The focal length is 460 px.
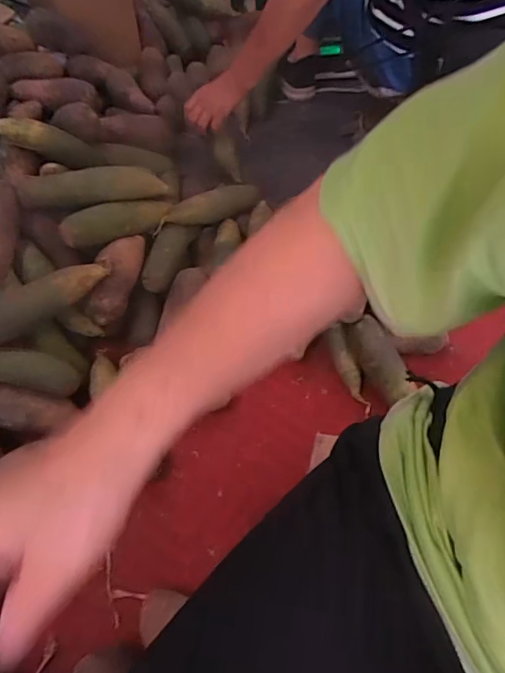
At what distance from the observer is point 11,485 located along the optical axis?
0.206m

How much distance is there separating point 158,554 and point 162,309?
363 mm

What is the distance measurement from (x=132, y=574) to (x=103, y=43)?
120.3cm

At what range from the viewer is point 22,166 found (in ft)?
2.559

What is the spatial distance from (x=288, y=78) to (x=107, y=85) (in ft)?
1.508

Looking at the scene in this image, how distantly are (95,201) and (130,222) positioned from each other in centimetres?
7.1

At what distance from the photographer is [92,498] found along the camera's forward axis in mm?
217

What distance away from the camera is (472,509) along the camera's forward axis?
9.71 inches

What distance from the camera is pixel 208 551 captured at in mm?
610

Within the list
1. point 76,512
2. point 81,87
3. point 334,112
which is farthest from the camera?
point 334,112

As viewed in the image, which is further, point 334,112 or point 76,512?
point 334,112

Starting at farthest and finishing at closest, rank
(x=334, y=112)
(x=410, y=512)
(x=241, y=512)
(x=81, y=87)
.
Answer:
(x=334, y=112)
(x=81, y=87)
(x=241, y=512)
(x=410, y=512)

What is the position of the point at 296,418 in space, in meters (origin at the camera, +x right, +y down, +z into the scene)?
(0.069, 0.126, 0.709)

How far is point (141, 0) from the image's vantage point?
119.4 centimetres

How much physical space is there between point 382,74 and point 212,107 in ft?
1.064

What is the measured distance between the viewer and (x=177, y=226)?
774 mm

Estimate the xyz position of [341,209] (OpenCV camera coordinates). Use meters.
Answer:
(0.047, -0.068, 0.244)

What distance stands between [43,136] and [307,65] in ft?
2.486

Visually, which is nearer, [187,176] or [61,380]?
[61,380]

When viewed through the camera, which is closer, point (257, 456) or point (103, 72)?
point (257, 456)

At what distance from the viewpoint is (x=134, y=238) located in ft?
2.381

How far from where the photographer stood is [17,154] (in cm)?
77.7

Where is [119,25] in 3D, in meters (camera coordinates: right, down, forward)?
(-0.327, -0.767, 1.129)
